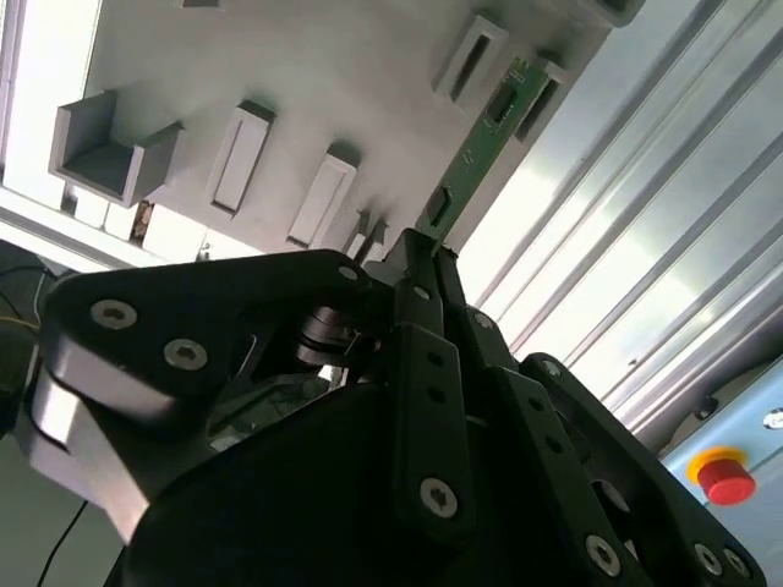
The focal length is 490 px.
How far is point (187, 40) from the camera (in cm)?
22.3
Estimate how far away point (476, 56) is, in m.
0.207
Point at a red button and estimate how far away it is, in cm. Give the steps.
Position in the image: (727, 483)
Endpoints: (705, 493), (745, 470)
Size in pixels = √((745 − 705)² + (493 − 470)²) = 46 px
True size ≈ 2.8 cm
Distance = focal length × true size ÷ size in pixels = 490 × 2.8 ÷ 46 = 29.8 cm
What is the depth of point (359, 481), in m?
0.069
